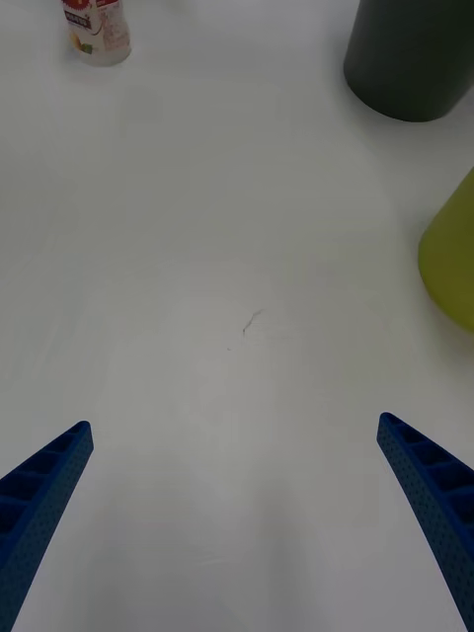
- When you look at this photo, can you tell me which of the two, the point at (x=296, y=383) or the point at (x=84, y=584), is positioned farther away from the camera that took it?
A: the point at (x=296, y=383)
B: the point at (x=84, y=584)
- A
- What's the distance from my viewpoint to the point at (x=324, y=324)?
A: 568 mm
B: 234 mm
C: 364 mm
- C
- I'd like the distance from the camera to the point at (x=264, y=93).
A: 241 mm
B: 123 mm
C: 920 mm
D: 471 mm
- D
